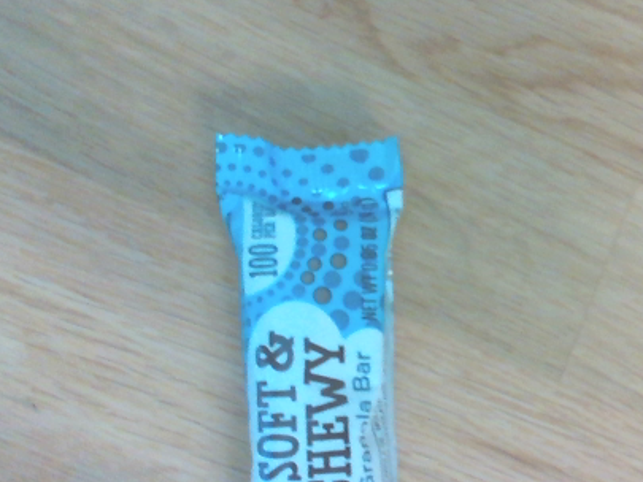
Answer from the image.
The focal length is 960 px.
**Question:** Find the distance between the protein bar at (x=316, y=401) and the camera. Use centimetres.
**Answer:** 19.2 cm

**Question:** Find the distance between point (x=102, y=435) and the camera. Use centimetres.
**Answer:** 20.9 cm

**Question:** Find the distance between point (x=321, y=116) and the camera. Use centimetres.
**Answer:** 21.6 cm

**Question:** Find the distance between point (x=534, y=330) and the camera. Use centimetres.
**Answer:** 21.1 cm

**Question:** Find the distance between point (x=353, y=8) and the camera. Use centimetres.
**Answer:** 22.0 cm

